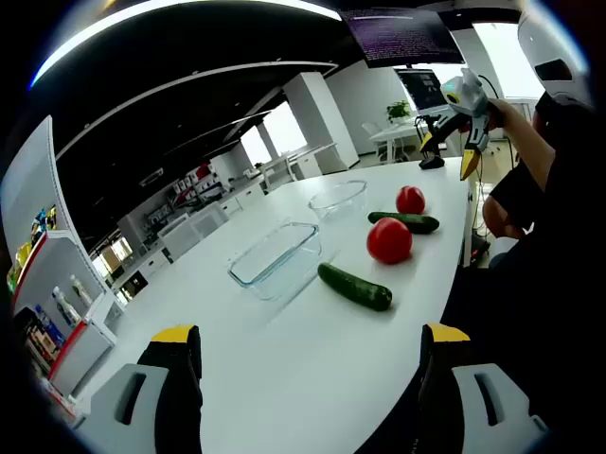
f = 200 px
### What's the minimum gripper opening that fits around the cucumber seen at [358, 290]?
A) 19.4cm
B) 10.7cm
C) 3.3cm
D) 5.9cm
C) 3.3cm

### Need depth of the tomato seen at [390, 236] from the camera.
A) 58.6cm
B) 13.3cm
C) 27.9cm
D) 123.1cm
C) 27.9cm

